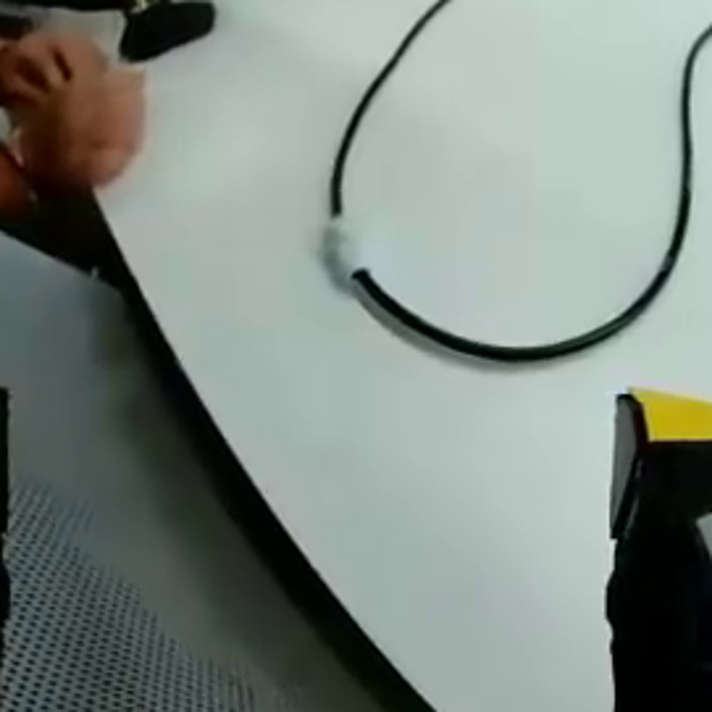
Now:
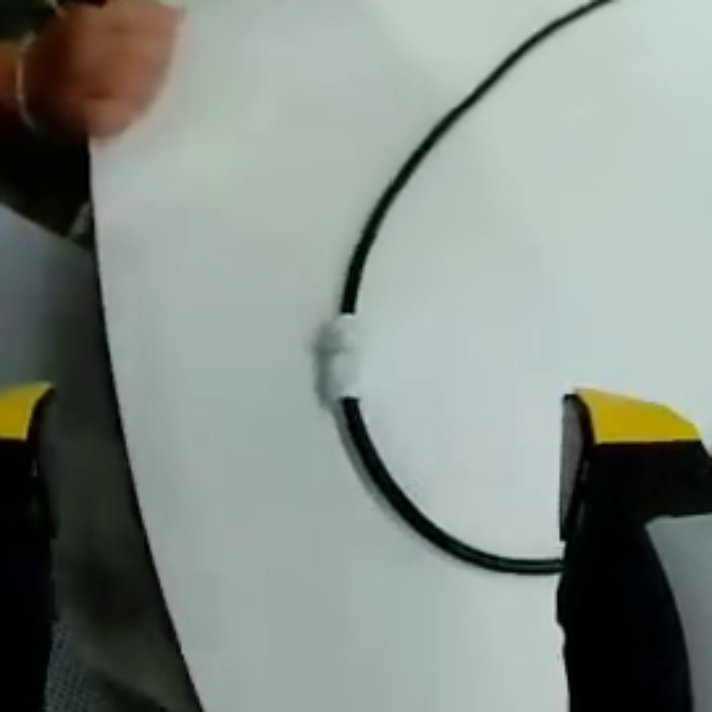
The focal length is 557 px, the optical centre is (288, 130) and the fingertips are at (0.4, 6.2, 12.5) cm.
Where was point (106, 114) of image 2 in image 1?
[104, 162]
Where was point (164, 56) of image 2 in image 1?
[139, 108]
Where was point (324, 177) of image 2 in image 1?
[291, 146]
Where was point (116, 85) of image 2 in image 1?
[108, 135]
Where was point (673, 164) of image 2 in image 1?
[562, 60]
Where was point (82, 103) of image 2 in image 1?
[84, 157]
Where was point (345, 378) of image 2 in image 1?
[351, 258]
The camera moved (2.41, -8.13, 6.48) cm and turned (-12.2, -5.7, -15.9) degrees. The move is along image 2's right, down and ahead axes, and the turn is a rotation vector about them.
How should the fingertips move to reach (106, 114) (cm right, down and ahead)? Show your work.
In image 1: (104, 162)
Lens distortion: small
Corrected for the turn = (104, 162) rotated by (12.2, 5.7, 15.9) degrees = (175, 1)
Disparity in y = 1 - 114 = -113 px
Pixels from centre = 1 - 130 = -129 px
Depth = (focal length * move down - pixels from centre * move ahead) / disparity = (557 * (-8.13) - (-129) * 6.48) / (-113) = (-4528.41 - (-835.92)) / (-113) = -3692.49 / (-113) = 32.7 cm
Right of the camera: about -11.1 cm
Down from the camera: about -1.0 cm
Offset = (right, down, depth) - fingertips = (-11.1, -1.0, 32.7) - (0.4, 6.2, 12.5) = (-11.5, -7.2, 20.2) cm
Would the fingertips close on that exact spot? no
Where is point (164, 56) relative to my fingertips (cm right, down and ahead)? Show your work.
In image 1: (139, 108)
Lens distortion: small
Corrected for the turn = (139, 108) rotated by (12.2, 5.7, 15.9) degrees = (220, -44)
Disparity in y = -44 - 56 = -100 px
Pixels from centre = -44 - 130 = -174 px
Depth = (focal length * move down - pixels from centre * move ahead) / disparity = (557 * (-8.13) - (-174) * 6.48) / (-100) = (-4528.41 - (-1127.52)) / (-100) = -3400.89 / (-100) = 34.0 cm
Right of the camera: about -7.8 cm
Down from the camera: about -4.6 cm
Offset = (right, down, depth) - fingertips = (-7.8, -4.6, 34.0) - (0.4, 6.2, 12.5) = (-8.2, -10.8, 21.5) cm
Would the fingertips close on that exact spot? no
